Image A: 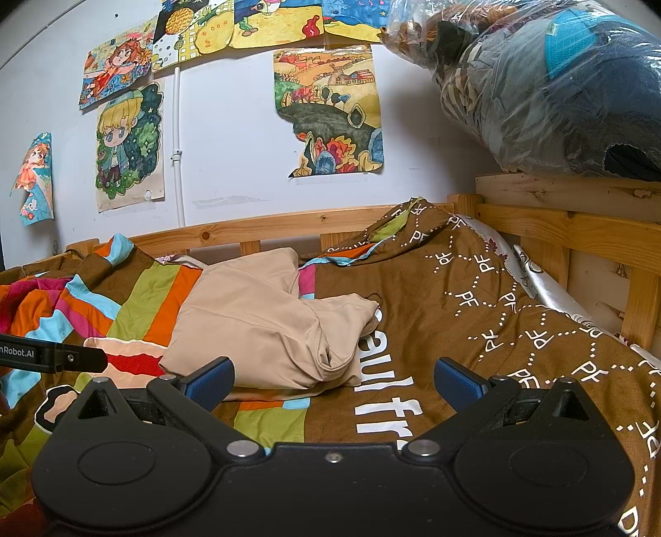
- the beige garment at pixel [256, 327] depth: 374mm
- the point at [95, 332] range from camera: 446mm
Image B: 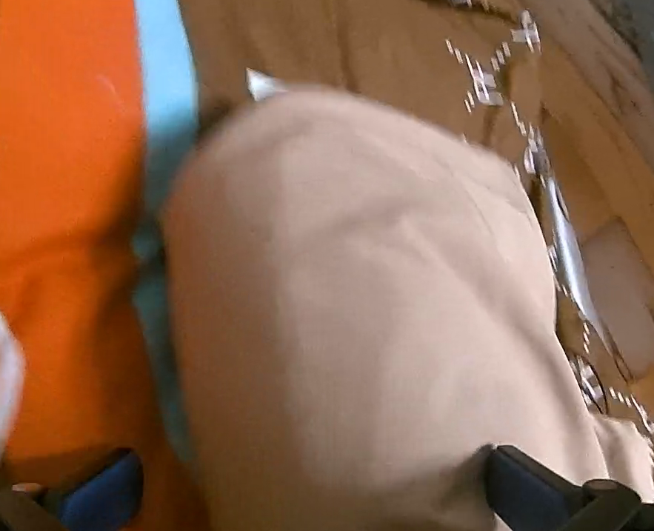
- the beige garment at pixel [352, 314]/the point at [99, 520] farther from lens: the beige garment at pixel [352, 314]
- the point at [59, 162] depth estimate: 161mm
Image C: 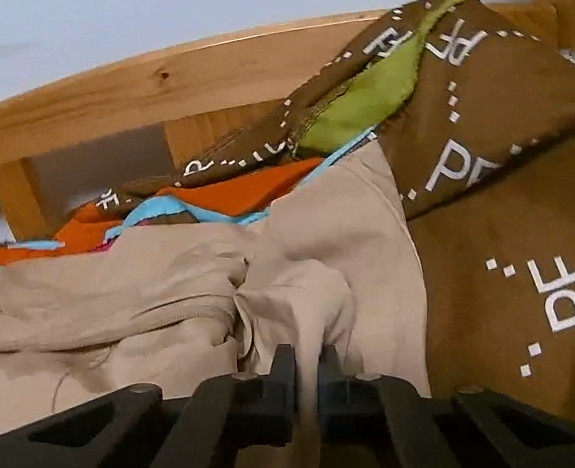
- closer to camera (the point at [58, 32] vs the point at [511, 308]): the point at [511, 308]
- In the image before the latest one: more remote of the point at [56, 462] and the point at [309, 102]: the point at [309, 102]
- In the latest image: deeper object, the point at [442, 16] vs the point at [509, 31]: the point at [442, 16]
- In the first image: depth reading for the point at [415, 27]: 449mm
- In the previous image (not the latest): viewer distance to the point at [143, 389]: 161mm
